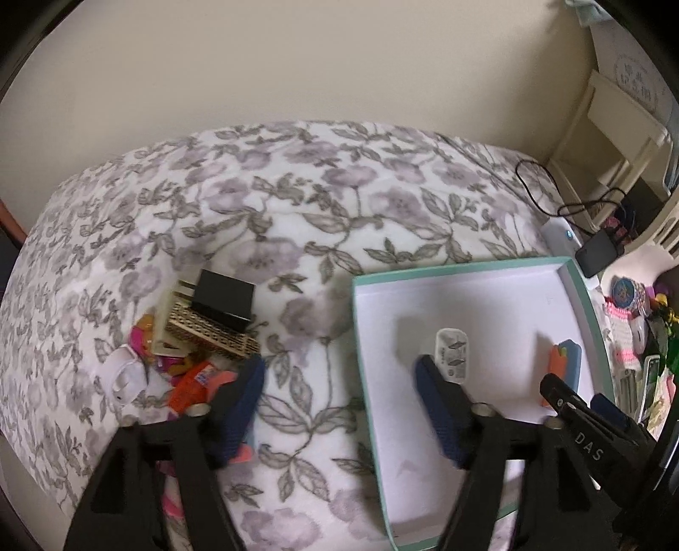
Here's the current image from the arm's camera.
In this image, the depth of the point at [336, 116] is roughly 382 millimeters.
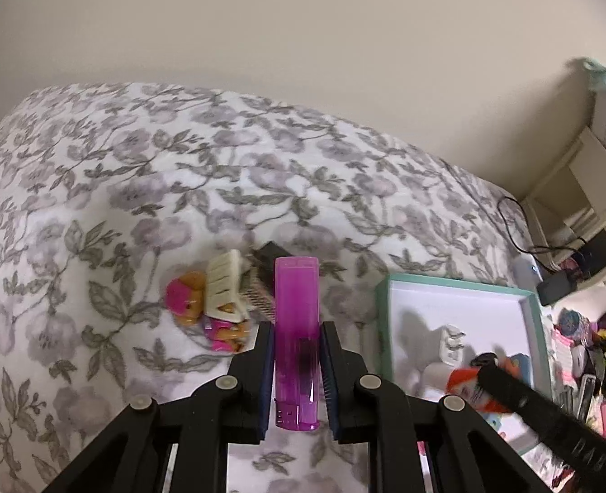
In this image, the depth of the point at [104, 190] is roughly 272 millimeters.
